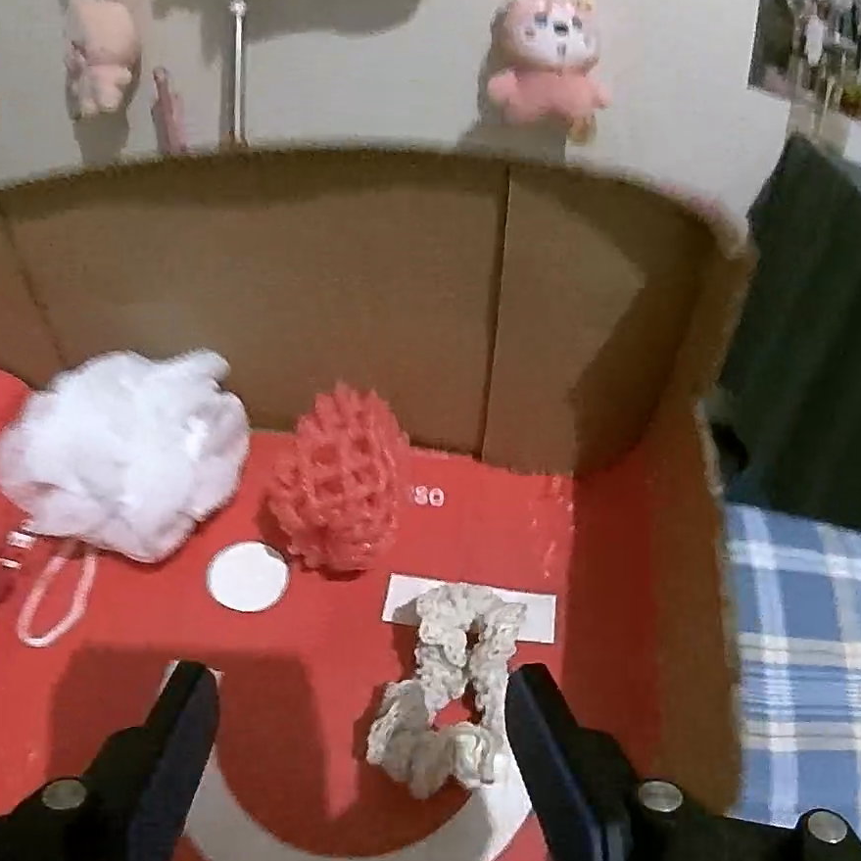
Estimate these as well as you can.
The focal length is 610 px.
Prompt: can you tell me if the red fuzzy ball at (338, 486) is down or up from the cardboard box at (539, 318) in the picture?
Response: down

Prompt: Does the red fuzzy ball appear to the left or to the right of the cardboard box at (539, 318) in the frame?
Response: left

Prompt: Is the red fuzzy ball less than 0.06 m in width?
Response: yes

